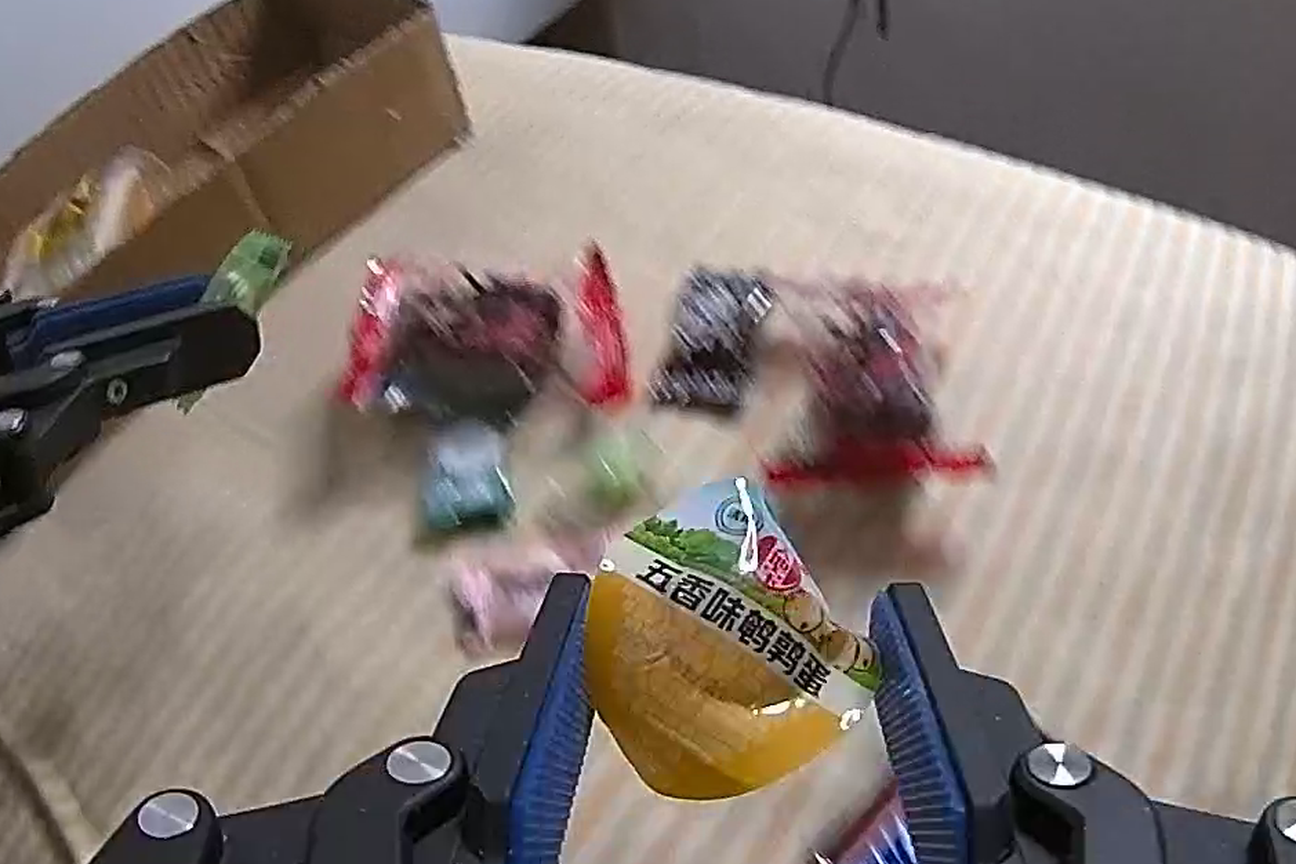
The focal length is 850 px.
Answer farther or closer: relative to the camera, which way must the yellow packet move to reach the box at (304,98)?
farther

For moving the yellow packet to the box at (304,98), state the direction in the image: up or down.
up

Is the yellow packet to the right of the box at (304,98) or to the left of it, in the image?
right

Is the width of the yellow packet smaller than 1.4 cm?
no

